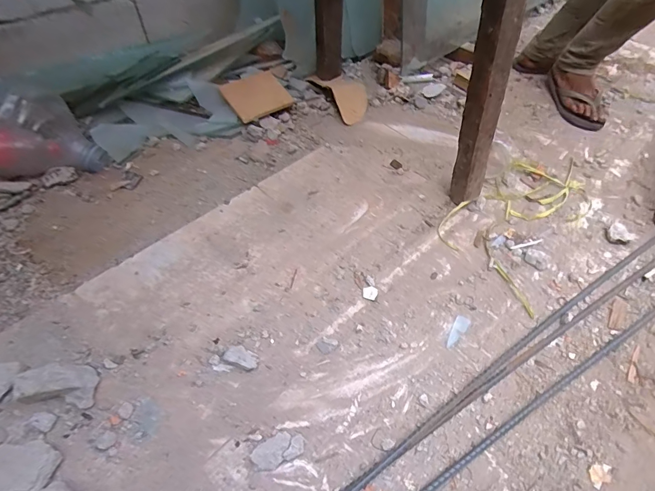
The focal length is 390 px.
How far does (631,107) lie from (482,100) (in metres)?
0.849

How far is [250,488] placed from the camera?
551mm

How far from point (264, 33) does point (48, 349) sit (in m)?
0.957

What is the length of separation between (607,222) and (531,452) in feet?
1.893

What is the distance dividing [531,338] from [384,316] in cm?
26.8

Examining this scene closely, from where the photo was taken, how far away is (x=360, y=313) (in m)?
0.713

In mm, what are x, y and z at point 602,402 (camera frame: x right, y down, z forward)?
(457, 261, 608)

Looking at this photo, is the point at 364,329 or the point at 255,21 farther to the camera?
the point at 255,21

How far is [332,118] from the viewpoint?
106.6 cm

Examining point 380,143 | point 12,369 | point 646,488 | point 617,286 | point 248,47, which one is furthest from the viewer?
point 248,47

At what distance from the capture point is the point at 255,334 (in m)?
0.680

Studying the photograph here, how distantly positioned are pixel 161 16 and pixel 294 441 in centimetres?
112.3

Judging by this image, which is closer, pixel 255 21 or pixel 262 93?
pixel 262 93

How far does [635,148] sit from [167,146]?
125.5cm

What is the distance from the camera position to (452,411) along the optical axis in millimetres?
591

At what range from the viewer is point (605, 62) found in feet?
4.274

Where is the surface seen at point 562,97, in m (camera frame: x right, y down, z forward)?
(0.696, -0.436, 1.094)

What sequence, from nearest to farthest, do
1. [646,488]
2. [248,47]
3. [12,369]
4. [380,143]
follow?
[646,488] < [12,369] < [380,143] < [248,47]

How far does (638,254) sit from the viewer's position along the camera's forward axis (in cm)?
79.4

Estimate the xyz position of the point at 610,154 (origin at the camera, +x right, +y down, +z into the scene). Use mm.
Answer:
(779, -250, 1006)

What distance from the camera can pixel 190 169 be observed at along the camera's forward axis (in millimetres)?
948

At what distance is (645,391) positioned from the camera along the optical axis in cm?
61.7

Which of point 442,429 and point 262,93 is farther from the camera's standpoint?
point 262,93
